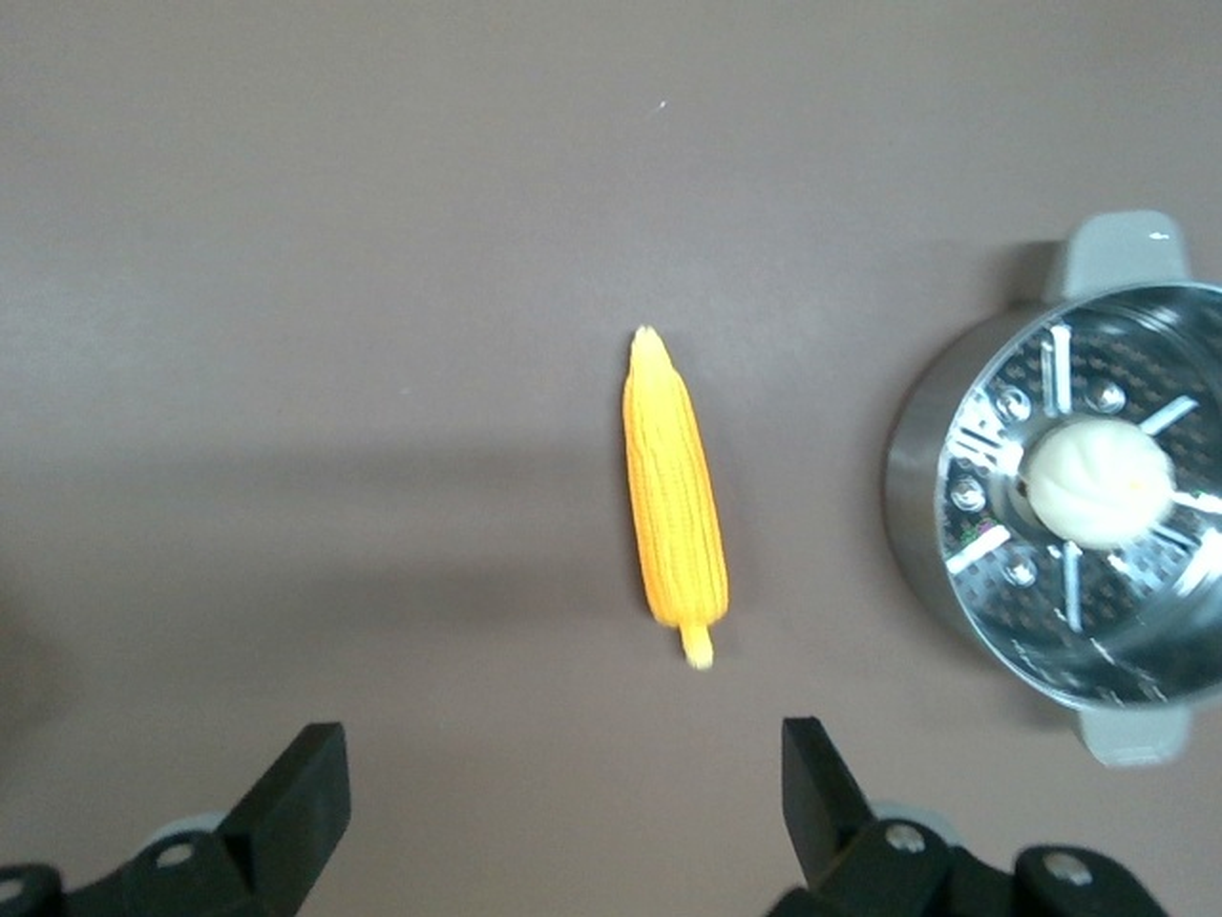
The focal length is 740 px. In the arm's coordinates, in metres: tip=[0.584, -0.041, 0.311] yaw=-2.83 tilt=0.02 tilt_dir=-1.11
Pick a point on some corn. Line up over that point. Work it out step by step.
Corn: pixel (669, 472)
Spot straight below the gripper: (595, 512)
Error right in the picture ≈ 0.043 m
Error up in the picture ≈ 0.028 m
Picture right, in the arm's axes = (cos(yaw), sin(yaw)) = (cos(-2.83), sin(-2.83)) = (-0.952, -0.307)
Picture up, in the arm's axes = (-sin(yaw), cos(yaw)) = (0.307, -0.952)
Move = error right × picture right + error up × picture up = 0.043 × (-0.952, -0.307) + 0.028 × (0.307, -0.952) = (-0.032, -0.040) m
New position = tip + move = (0.584, -0.041) + (-0.032, -0.040) = (0.552, -0.081) m
Length of the move = √((-0.032)² + (-0.040)²) = 0.051 m
Lined up to begin with (within 0.02 m)? 0.051 ≥ 0.02, so no
